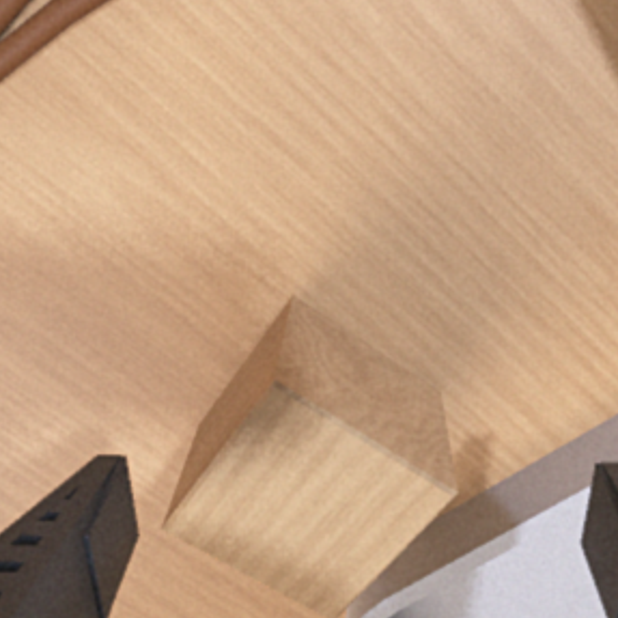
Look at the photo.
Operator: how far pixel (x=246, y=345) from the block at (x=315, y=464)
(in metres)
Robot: 0.041
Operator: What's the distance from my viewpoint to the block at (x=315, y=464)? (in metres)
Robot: 0.131
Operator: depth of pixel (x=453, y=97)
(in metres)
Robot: 0.144
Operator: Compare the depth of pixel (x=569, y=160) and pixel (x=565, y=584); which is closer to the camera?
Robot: pixel (x=569, y=160)
